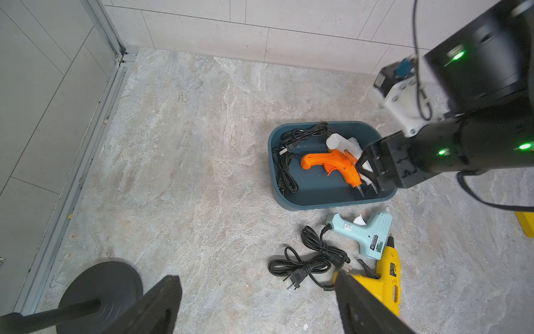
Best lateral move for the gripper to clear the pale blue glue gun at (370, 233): left.
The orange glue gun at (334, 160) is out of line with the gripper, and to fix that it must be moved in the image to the left.
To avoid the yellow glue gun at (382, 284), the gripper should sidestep left.
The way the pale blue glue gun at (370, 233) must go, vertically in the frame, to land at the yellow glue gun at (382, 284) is down.
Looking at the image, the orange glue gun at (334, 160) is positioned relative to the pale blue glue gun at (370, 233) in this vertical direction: up.
